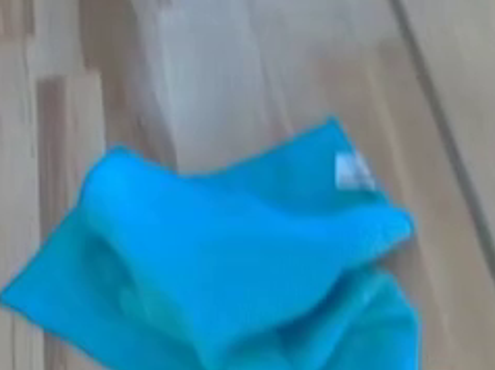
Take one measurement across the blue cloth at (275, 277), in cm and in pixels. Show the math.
Real size ≈ 20.7 cm
Edge pixels: (91, 168), (417, 361)
Size in pixels = √((417 − 91)² + (361 − 168)²) = 379 px
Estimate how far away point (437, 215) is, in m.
0.411
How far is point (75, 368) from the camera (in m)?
0.377
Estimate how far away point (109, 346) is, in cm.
37.9
